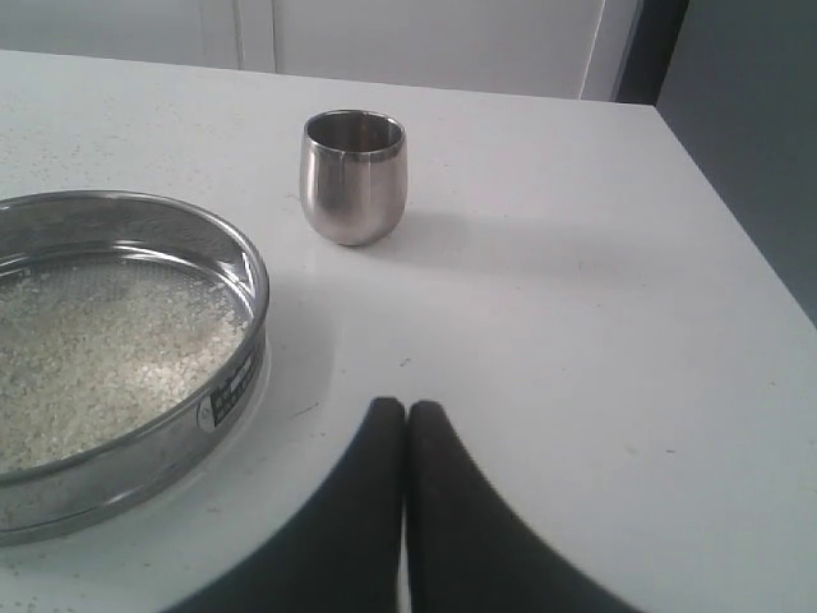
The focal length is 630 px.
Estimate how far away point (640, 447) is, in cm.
31.5
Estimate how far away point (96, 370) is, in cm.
32.8
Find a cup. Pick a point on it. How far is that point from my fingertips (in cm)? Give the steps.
Where the fingertips would meet: at (404, 447), depth ≈ 12.0 cm
Cup: at (354, 176), depth ≈ 39.9 cm
Ahead = object depth - fingertip depth = 39.9 - 12.0 = 27.9 cm
Right of the fingertips ≈ -3.3 cm
Down from the fingertips ≈ -9.8 cm
Straight-line distance = √(ahead² + right² + down²) = √(27.9² + (-3.3)² + (-9.8)²) = 29.8 cm
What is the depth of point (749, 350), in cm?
38.0
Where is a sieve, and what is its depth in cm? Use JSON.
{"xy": [236, 262], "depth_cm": 37.4}
